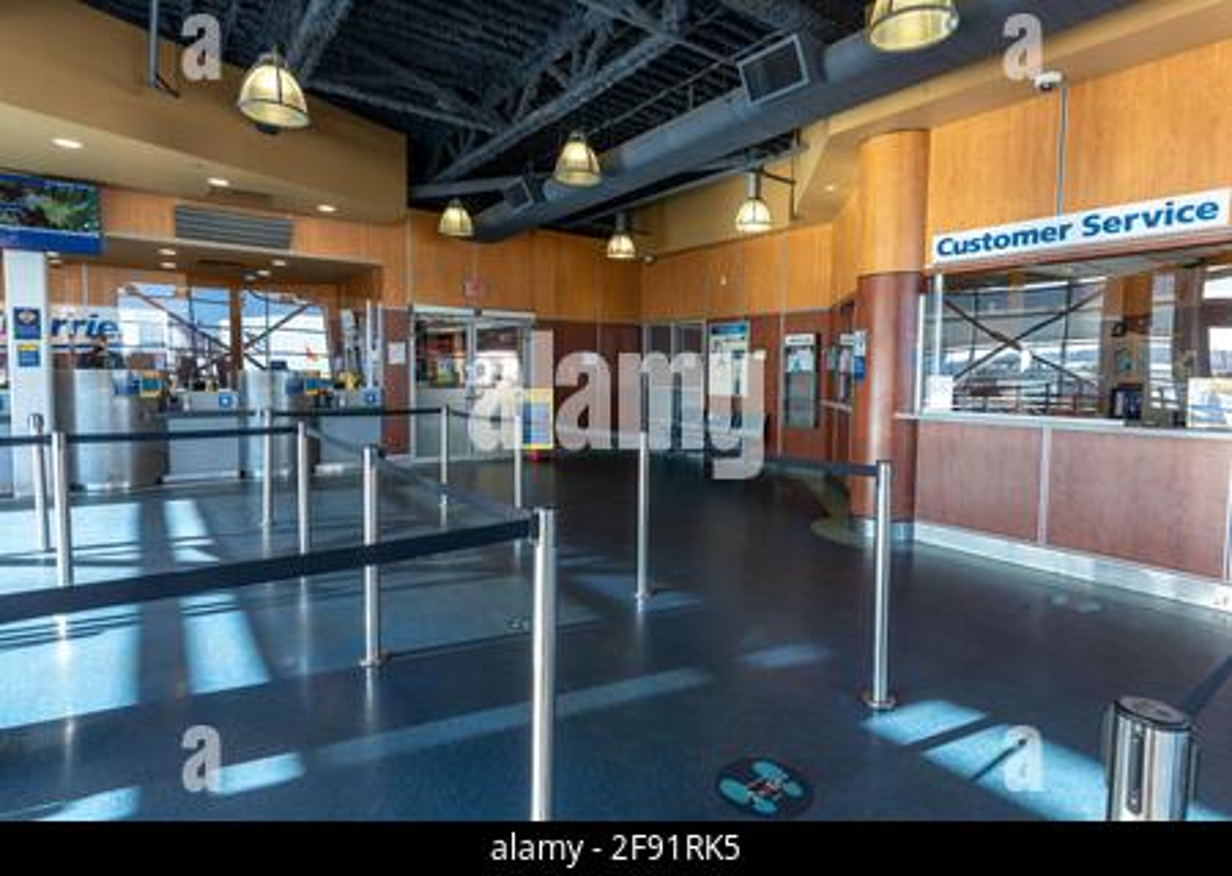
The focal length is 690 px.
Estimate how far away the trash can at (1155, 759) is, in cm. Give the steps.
Opposite edges: (1149, 698), (1149, 820)
Physical size: about 20.2 cm
Apparent size = 820 - 698 = 122 px
Depth = focal length * physical size / apparent size = 690 * 20.2 / 122 = 114.2 cm
